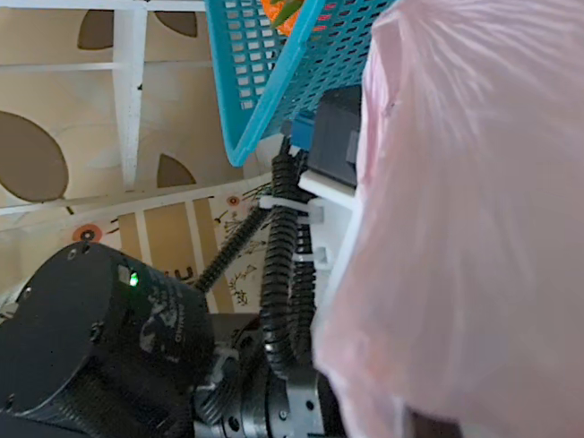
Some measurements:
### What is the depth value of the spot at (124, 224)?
It's roughly 72.4 centimetres from the lens.

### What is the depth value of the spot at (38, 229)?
It's roughly 71.3 centimetres from the lens.

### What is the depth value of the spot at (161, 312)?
It's roughly 25.6 centimetres from the lens.

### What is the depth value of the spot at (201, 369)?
It's roughly 27.0 centimetres from the lens.

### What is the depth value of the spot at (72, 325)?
It's roughly 24.7 centimetres from the lens.

